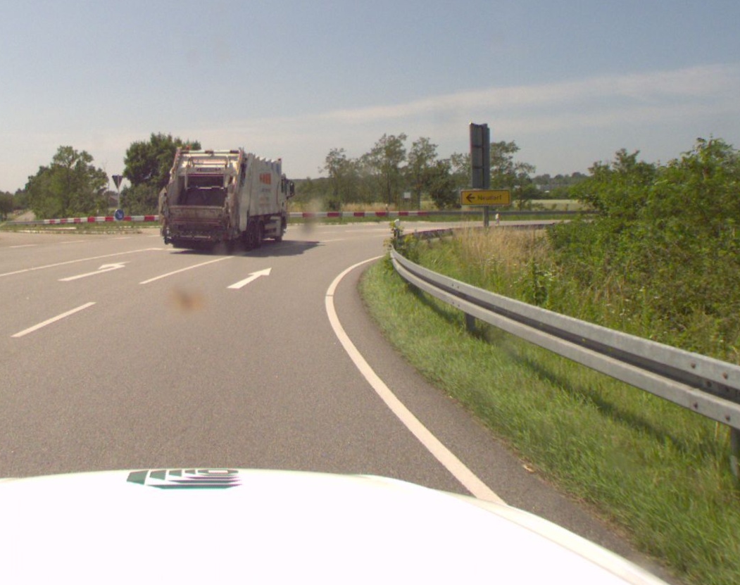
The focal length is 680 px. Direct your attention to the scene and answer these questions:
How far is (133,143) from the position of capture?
63.6 metres

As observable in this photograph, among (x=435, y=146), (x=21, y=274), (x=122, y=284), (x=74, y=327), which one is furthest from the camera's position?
(x=435, y=146)

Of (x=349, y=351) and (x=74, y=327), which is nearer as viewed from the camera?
(x=349, y=351)

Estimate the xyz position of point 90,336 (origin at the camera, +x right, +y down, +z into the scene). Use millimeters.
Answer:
(-3304, 574, 7690)

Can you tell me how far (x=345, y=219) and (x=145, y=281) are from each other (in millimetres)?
37391

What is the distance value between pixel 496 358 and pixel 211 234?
1625 cm

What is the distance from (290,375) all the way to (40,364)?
2431 millimetres

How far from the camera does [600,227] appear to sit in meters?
16.4

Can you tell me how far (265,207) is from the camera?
26.0m

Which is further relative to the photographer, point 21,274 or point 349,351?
point 21,274

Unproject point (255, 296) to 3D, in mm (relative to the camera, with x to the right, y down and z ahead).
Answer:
(-2055, 99, 12045)

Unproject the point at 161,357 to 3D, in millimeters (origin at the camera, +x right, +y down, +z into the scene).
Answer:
(-2142, 690, 6836)

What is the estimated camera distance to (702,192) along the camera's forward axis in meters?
14.9

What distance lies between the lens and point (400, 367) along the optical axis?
7.05 m

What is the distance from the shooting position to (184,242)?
74.4 ft

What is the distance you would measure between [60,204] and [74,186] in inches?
99.6

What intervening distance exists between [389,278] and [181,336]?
627 cm

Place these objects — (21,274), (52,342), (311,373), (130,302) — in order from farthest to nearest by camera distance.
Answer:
(21,274) > (130,302) > (52,342) > (311,373)

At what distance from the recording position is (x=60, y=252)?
20.5 metres

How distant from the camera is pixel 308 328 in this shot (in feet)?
29.8

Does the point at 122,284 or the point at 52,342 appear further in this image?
the point at 122,284

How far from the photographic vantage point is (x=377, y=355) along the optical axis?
300 inches

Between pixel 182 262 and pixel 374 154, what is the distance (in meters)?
47.1
